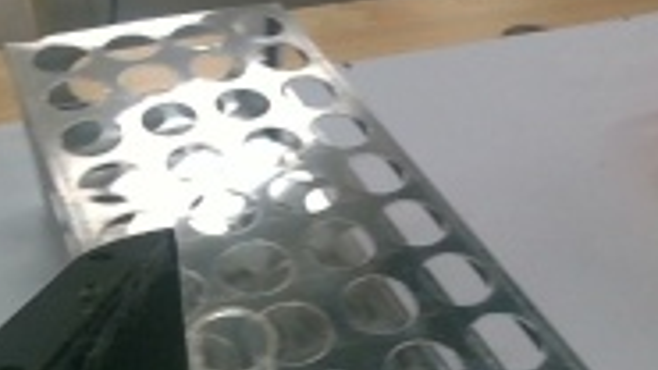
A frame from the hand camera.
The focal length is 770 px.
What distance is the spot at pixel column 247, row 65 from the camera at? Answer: ~10.8 inches
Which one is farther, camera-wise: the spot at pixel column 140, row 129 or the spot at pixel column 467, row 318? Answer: the spot at pixel column 140, row 129
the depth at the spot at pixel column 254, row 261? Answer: ~7.9 inches
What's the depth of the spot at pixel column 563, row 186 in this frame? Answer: ~13.9 inches
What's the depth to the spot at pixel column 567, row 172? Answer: ~14.3 inches
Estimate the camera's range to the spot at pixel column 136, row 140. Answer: ~9.4 inches
